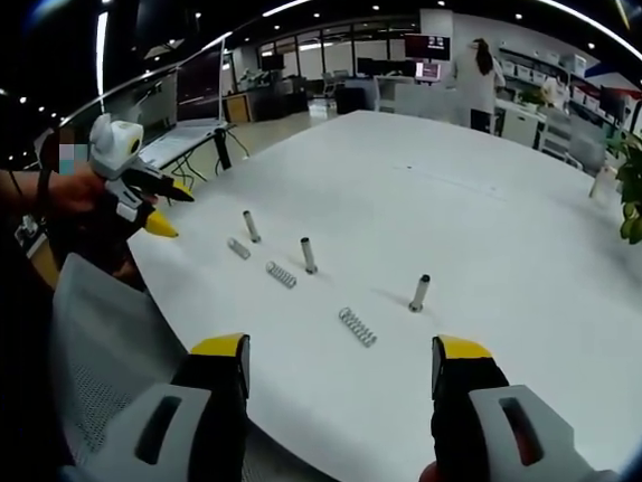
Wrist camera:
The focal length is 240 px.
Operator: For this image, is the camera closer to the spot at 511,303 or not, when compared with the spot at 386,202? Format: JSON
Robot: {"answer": true}
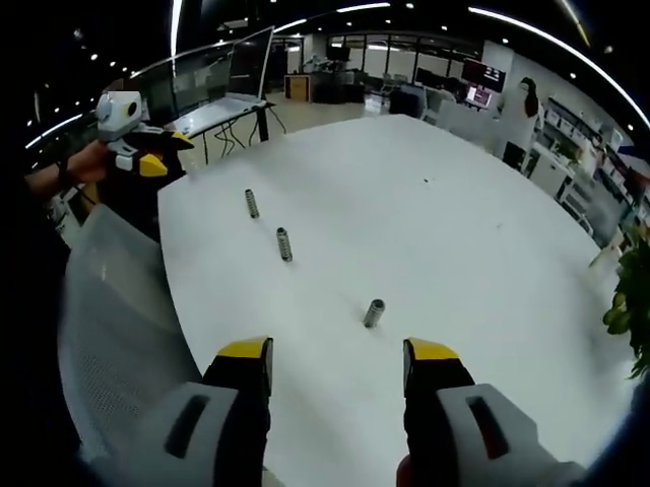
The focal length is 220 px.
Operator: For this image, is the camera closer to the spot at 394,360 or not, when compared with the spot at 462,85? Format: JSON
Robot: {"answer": true}
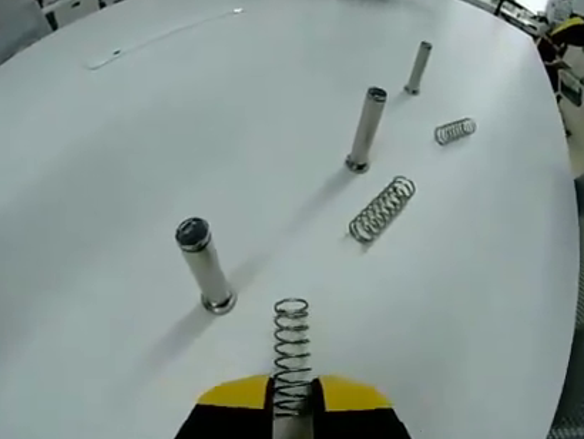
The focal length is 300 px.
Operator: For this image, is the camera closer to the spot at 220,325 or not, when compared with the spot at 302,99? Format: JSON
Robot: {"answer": true}
